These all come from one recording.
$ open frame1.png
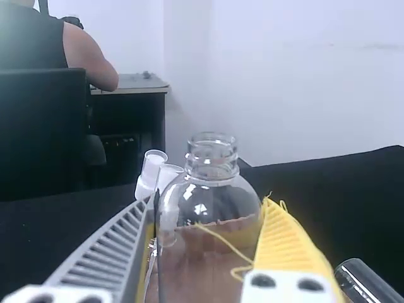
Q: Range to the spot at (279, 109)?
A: 115 centimeters
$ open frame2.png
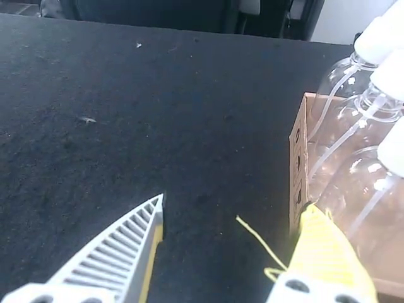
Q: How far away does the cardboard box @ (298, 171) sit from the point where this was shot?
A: 22 centimeters
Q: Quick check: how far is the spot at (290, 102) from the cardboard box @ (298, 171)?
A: 11 centimeters
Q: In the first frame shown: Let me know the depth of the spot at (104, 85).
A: 91 centimeters
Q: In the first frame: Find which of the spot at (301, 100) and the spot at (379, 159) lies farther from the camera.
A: The spot at (301, 100)
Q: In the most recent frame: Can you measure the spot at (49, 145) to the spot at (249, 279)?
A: 20 centimeters
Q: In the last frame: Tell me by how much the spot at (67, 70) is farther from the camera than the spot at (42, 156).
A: 8 centimeters
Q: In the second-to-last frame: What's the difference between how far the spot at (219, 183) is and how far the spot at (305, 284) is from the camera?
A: 3 centimeters
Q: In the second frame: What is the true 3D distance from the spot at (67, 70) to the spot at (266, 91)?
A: 23 centimeters
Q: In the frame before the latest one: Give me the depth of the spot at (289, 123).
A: 111 centimeters
